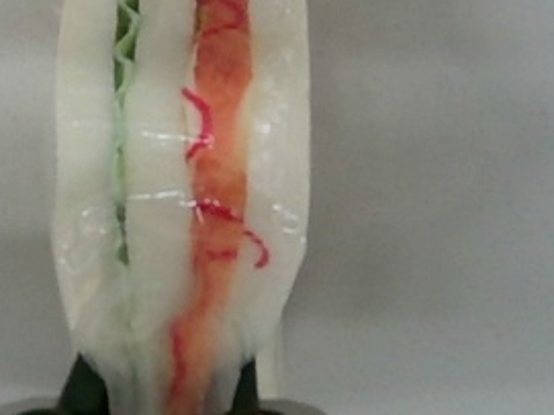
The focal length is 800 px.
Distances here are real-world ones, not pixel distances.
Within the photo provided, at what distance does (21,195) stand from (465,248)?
123 millimetres

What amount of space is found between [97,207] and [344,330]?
0.12 metres

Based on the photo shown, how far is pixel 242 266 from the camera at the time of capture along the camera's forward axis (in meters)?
0.13

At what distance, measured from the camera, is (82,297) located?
0.436ft

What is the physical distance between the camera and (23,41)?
7.40 inches

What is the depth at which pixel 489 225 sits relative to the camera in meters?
0.23

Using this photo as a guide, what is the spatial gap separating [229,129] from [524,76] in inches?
3.94

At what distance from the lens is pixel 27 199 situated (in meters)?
0.21

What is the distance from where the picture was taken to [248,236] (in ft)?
0.44

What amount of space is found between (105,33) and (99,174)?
0.03 meters

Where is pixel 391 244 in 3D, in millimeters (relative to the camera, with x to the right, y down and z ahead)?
(32, 10, 225)

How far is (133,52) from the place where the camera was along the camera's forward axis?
0.478ft

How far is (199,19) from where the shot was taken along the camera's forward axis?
149 millimetres

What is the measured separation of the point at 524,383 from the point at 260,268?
0.15m

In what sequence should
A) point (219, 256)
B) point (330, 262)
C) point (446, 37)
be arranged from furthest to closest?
point (330, 262)
point (446, 37)
point (219, 256)

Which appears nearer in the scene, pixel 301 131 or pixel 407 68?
pixel 301 131

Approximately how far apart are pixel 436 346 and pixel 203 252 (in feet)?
0.43

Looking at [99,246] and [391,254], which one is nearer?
[99,246]

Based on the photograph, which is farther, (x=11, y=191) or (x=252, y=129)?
(x=11, y=191)

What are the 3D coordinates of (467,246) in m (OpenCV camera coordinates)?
(0.053, 0.010, 0.228)

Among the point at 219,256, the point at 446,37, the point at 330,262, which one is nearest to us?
the point at 219,256

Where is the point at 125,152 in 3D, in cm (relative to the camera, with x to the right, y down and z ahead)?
(-2.6, -1.0, 13.7)

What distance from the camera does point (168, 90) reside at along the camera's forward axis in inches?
5.56
